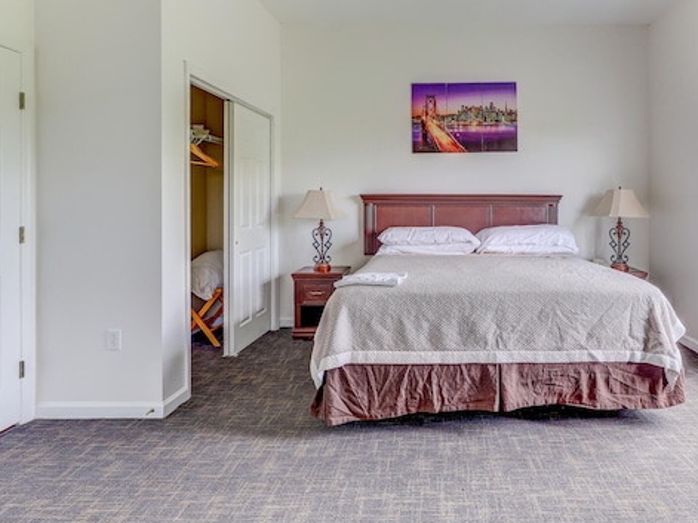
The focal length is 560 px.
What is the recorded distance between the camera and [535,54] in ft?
16.9

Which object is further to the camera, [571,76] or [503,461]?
[571,76]

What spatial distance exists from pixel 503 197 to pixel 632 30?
75.5 inches

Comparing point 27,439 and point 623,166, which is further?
point 623,166

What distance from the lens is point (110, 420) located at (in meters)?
3.05

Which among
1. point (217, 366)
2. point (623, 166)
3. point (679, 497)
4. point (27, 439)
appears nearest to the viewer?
point (679, 497)

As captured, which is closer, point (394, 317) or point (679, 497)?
point (679, 497)

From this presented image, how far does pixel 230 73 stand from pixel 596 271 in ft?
9.40

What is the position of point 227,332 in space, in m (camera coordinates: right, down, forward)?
(-0.93, 0.55, 4.31)

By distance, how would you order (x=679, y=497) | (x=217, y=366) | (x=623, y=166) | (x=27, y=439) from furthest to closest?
(x=623, y=166)
(x=217, y=366)
(x=27, y=439)
(x=679, y=497)

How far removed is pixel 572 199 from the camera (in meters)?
5.20

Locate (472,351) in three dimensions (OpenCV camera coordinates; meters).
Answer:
(0.63, 0.46, 2.86)

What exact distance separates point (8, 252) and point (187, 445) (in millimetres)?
1362

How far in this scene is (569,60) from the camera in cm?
516

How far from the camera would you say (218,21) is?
3835 mm

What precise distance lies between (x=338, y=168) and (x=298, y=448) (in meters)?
3.20

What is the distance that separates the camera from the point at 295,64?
17.4 ft

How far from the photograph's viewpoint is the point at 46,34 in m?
3.01

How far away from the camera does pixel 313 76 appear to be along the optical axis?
17.4ft

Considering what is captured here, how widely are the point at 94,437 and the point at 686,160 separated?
15.0 ft

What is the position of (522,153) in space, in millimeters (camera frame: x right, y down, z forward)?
(1618, -1011, 5222)

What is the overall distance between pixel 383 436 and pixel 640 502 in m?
1.15

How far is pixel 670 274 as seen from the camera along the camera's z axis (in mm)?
4774
